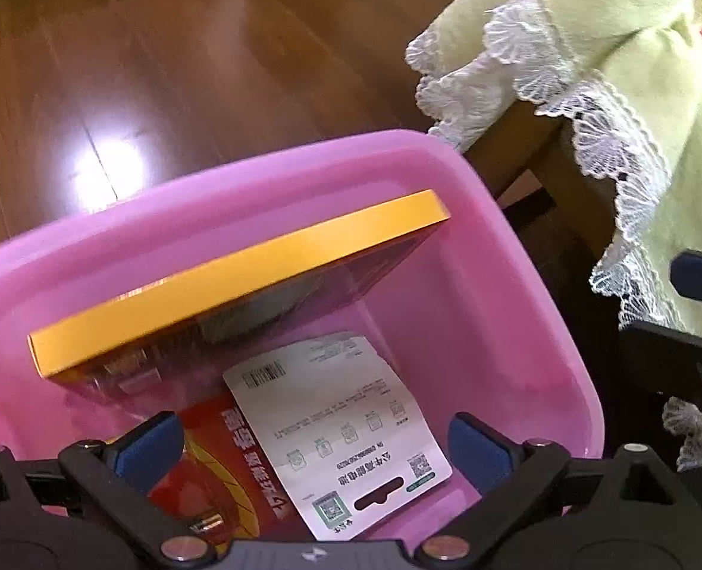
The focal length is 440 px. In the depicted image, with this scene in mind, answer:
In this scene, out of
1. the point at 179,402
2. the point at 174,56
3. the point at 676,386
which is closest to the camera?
the point at 676,386

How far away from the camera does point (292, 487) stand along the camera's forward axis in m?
0.195

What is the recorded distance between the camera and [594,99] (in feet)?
0.863

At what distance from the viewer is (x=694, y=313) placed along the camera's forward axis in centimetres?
29.5

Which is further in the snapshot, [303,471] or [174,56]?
[174,56]

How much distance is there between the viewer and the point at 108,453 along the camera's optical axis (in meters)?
0.092

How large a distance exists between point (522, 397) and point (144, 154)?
0.527 m

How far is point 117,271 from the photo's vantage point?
0.481 ft

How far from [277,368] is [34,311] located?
0.132m

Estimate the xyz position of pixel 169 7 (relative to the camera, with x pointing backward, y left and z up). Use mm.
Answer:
(-667, 325, 529)

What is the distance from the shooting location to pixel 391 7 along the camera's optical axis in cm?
86.4

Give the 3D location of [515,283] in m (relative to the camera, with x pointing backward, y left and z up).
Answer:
(-0.188, -0.073, 0.001)

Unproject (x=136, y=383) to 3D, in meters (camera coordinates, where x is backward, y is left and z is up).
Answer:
(-0.190, 0.101, -0.046)

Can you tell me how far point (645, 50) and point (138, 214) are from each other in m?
0.343

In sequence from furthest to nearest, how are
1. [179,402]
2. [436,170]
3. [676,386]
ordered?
[179,402]
[436,170]
[676,386]

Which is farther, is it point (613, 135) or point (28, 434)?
point (613, 135)

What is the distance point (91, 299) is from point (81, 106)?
549 millimetres

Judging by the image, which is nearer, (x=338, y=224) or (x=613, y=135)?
(x=338, y=224)

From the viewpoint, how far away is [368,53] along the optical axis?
74.7 centimetres

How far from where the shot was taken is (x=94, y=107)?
52.9 cm

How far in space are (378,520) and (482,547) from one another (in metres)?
0.168

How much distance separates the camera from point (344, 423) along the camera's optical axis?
0.218 meters

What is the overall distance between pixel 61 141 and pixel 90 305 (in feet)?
1.638
